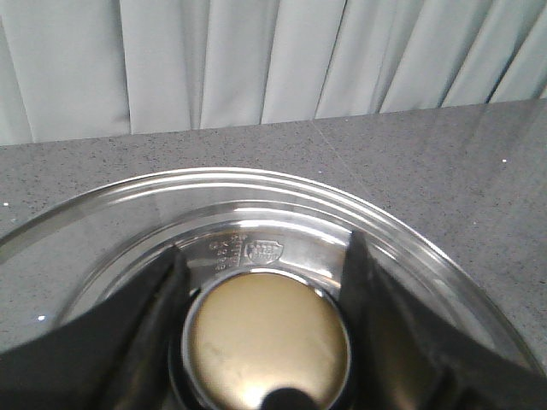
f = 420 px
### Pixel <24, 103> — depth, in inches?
19.1 inches

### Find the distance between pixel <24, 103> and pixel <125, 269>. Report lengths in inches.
15.8 inches

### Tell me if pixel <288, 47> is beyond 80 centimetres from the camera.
No

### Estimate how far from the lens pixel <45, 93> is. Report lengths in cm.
48.6 centimetres

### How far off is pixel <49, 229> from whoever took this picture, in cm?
17.0 centimetres

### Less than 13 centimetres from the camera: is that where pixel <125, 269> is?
No

